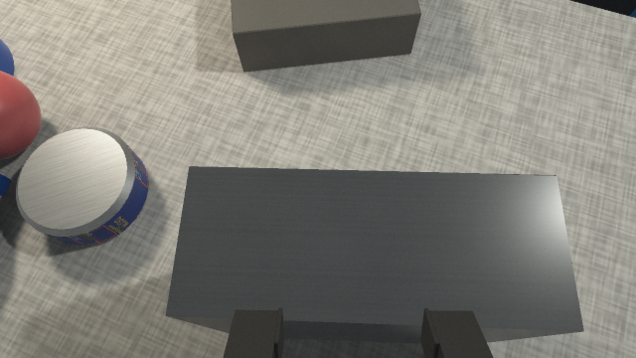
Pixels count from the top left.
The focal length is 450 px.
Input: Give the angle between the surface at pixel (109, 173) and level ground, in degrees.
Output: 0
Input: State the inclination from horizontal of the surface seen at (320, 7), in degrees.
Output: 0
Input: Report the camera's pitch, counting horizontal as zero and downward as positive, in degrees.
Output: 68
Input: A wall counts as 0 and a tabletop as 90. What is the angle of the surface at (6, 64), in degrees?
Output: 0
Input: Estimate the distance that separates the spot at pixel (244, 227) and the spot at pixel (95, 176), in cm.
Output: 19.0
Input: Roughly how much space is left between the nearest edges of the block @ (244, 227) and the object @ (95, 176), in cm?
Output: 8.8
